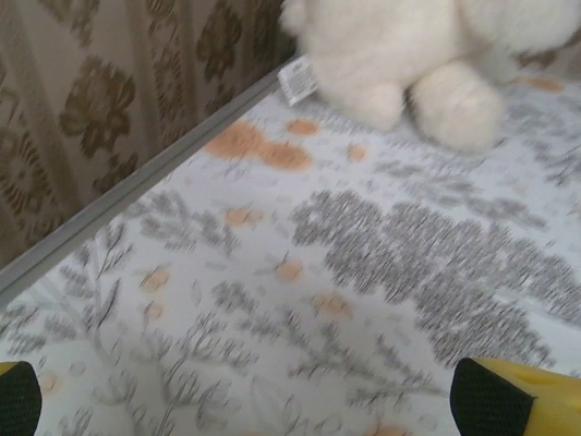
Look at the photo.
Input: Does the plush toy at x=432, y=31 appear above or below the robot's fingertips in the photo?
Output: above
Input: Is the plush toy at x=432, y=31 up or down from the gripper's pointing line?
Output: up
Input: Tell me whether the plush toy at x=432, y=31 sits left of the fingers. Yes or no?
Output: no
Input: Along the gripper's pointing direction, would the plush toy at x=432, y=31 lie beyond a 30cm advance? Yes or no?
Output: no
